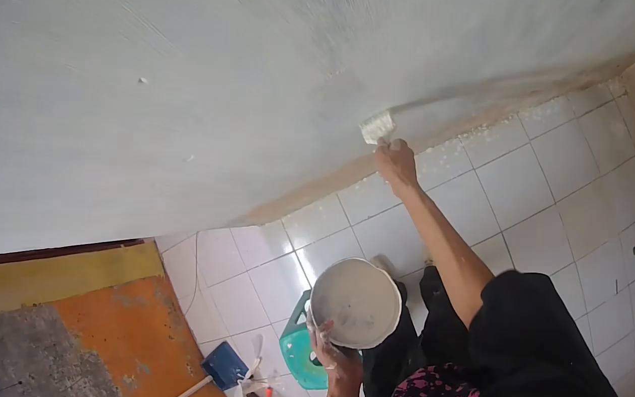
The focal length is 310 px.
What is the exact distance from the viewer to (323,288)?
0.513m

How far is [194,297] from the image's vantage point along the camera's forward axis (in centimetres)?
154.5

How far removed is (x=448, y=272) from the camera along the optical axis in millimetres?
415

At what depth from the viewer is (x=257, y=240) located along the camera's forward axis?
1.480 meters

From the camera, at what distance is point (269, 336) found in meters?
1.459

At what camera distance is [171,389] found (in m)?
1.210

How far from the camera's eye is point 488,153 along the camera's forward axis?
1.138 m

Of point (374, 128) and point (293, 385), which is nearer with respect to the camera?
point (374, 128)

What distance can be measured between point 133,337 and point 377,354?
1210mm

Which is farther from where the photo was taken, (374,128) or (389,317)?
(374,128)

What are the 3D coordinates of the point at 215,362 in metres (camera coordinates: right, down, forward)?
(-0.601, 0.924, 1.526)

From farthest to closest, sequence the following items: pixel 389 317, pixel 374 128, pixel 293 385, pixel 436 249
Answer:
pixel 293 385 > pixel 374 128 > pixel 389 317 > pixel 436 249

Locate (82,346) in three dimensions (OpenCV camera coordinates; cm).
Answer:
(-102.0, 60.9, 92.0)

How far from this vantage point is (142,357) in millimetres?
1197

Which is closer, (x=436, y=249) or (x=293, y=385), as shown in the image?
(x=436, y=249)

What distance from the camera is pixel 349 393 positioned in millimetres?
414

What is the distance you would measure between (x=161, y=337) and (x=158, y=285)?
0.292m

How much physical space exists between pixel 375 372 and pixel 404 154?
49.3 centimetres

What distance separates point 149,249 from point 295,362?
3.616 ft

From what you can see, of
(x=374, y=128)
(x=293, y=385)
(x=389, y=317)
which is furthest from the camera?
(x=293, y=385)

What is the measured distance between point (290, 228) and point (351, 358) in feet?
3.340

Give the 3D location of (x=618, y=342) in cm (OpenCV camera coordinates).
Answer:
(141.7, 69.6, 81.8)

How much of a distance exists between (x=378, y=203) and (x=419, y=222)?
84.4 centimetres
